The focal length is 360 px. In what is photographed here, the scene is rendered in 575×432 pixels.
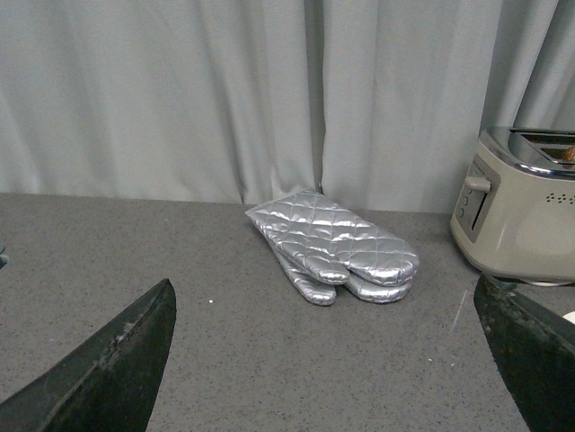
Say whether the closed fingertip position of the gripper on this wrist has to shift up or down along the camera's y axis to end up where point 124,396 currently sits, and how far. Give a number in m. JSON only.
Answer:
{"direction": "down", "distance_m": 0.017}

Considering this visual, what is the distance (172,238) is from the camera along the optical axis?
0.603 m

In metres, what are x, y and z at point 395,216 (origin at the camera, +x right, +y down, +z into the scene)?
(0.207, -0.009, 0.682)

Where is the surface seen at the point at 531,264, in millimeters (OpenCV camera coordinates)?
(342, 60, 497)

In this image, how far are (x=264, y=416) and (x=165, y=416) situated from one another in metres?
0.097

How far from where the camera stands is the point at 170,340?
3.67 inches

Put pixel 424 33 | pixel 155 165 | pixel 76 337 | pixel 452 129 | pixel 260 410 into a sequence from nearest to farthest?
pixel 260 410 < pixel 76 337 < pixel 424 33 < pixel 452 129 < pixel 155 165

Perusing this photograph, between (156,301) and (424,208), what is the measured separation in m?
0.670

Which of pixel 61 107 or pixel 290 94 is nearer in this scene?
pixel 290 94

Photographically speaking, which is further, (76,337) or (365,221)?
(365,221)

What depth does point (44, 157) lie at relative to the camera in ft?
2.195

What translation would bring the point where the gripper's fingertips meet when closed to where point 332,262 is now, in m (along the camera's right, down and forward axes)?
(0.053, 0.038, 0.391)

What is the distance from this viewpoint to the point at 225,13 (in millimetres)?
528

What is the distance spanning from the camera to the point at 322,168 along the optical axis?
0.669 metres

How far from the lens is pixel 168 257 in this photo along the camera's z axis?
559mm

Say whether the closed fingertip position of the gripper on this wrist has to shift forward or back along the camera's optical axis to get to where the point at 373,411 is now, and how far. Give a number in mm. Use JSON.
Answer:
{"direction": "forward", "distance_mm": 257}

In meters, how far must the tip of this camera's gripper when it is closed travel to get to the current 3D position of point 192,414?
0.321

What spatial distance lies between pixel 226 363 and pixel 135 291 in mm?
181

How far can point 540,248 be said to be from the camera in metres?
0.481

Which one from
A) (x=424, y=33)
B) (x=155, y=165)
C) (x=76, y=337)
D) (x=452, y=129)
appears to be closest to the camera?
(x=76, y=337)

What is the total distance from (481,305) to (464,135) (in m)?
0.572

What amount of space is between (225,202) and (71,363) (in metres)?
0.650

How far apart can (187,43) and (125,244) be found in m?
0.331

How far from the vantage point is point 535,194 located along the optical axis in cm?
44.3

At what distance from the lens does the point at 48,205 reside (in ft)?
2.242

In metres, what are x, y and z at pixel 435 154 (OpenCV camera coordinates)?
(0.256, -0.116, 0.617)

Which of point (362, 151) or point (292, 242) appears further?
point (362, 151)
